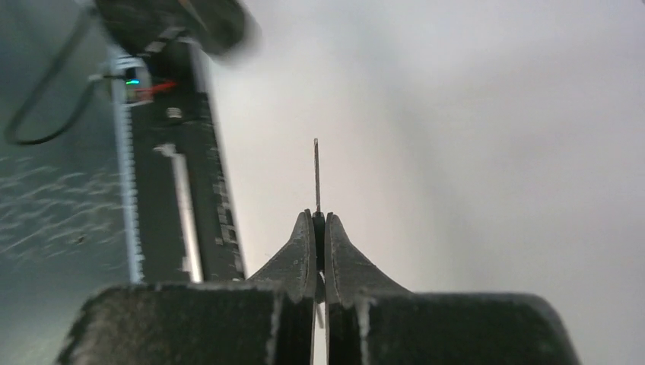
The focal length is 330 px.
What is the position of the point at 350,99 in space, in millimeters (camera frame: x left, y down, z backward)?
(-36, -121, -474)

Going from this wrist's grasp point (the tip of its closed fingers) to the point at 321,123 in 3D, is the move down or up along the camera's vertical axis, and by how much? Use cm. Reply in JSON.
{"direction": "up", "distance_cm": 10.0}

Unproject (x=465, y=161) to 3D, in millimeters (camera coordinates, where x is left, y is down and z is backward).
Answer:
(-190, -29, -442)

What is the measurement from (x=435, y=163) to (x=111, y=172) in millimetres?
434

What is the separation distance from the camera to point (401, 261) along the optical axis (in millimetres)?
400

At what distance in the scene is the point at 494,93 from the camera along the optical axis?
1.562ft

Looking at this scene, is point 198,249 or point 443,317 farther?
point 198,249

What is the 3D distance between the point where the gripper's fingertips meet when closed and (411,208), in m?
0.294

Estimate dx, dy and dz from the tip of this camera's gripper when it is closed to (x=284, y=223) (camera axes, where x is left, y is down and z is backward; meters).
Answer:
(0.049, 0.034, -0.266)

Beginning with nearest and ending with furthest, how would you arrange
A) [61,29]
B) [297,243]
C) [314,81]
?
[297,243]
[314,81]
[61,29]

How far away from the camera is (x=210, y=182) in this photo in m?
0.431

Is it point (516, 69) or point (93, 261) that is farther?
point (516, 69)

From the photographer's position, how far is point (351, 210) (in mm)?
420

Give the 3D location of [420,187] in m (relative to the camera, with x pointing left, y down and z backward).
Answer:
(-0.125, 0.006, -0.430)

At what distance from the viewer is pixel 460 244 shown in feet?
1.331

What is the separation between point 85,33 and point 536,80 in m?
0.701

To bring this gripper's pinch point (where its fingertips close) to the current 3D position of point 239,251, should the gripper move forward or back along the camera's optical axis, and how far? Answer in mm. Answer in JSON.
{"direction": "forward", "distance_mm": 253}

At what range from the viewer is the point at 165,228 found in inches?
16.12

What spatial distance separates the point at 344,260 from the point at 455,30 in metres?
0.536

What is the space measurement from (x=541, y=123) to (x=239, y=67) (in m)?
0.446

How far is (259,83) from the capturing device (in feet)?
1.586

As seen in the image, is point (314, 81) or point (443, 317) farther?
point (314, 81)

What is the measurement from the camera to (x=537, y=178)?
43.3 centimetres

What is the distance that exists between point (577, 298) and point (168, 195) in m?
0.518

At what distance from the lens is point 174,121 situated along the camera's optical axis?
0.458 m

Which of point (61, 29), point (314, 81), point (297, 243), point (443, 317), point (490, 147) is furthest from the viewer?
point (61, 29)

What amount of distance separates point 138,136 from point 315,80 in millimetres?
260
